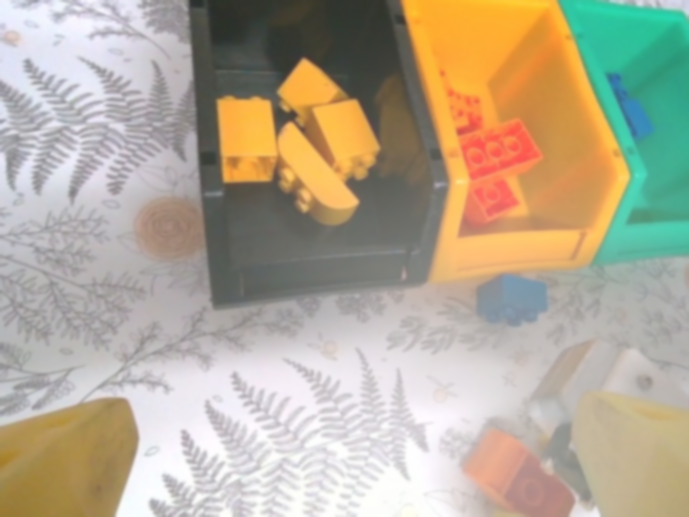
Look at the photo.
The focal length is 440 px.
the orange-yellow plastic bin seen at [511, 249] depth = 26cm
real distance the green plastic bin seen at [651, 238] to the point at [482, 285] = 12cm
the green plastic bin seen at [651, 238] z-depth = 30cm
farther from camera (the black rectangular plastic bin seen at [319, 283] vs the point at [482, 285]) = the point at [482, 285]
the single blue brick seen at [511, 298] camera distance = 27cm
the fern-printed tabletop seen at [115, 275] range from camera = 24cm
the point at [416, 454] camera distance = 25cm
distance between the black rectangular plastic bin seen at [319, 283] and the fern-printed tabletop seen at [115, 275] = 11cm
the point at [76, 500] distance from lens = 8cm
